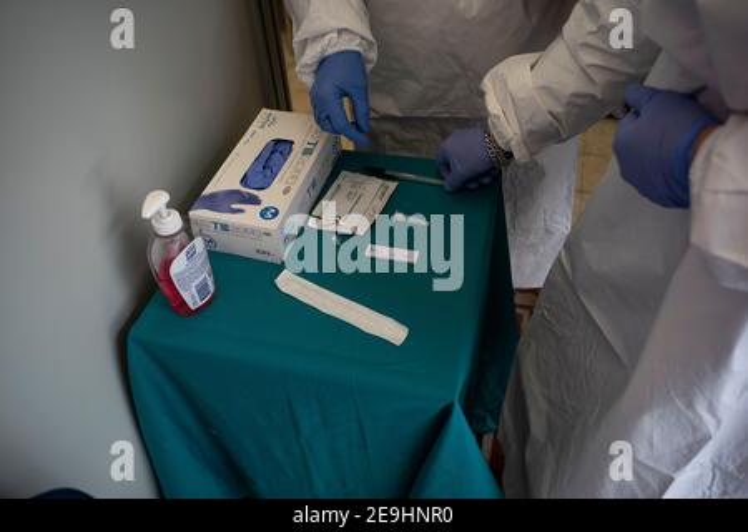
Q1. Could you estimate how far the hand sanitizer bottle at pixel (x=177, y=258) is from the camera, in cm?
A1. Roughly 109.7cm

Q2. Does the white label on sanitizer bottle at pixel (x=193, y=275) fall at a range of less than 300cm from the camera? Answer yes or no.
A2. Yes

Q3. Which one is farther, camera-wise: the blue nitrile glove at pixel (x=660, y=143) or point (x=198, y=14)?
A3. Point (x=198, y=14)

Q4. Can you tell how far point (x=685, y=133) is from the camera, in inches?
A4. Roughly 39.3in

